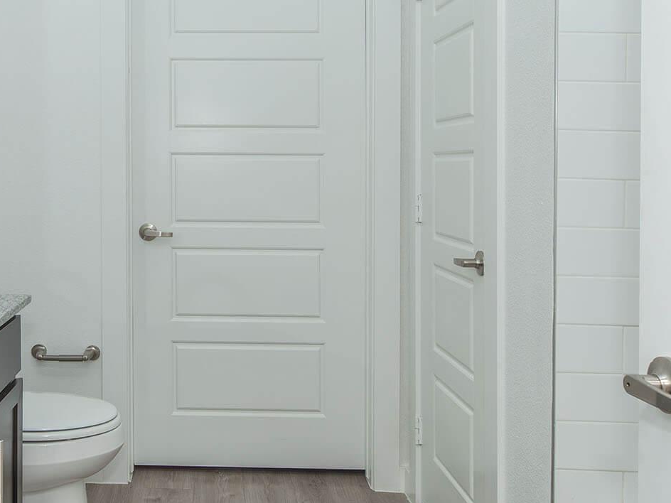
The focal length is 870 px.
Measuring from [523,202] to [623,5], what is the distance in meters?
0.43

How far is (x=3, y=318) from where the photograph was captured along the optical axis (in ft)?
6.02

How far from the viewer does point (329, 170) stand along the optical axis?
3.14 meters

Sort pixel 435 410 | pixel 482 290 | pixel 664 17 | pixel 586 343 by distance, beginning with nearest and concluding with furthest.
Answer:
pixel 664 17 → pixel 586 343 → pixel 482 290 → pixel 435 410

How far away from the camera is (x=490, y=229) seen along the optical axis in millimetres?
2152

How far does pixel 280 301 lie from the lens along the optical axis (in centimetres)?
317

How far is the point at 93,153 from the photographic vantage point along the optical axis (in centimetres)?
291

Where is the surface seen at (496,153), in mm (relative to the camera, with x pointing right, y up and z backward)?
(353, 228, -2092)

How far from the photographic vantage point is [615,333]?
5.79 feet

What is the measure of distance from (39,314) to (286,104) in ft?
3.76

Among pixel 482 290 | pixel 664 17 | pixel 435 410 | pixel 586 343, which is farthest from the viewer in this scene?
pixel 435 410

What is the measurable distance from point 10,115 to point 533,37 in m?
1.82

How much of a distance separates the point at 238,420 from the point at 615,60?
1952 mm

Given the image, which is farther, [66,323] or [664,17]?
[66,323]

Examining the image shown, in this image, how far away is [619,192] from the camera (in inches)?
69.2

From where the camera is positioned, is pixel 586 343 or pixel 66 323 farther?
pixel 66 323

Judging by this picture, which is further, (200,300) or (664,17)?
(200,300)

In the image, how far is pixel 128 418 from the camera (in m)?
3.03

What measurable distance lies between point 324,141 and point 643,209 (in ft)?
6.64

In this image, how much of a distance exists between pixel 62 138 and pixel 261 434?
50.5 inches

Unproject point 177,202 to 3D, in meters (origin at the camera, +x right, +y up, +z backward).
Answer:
(-0.57, 0.18, -3.09)

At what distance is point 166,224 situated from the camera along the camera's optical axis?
10.1ft

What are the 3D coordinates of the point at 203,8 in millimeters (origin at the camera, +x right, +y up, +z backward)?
(-473, 865, -3043)
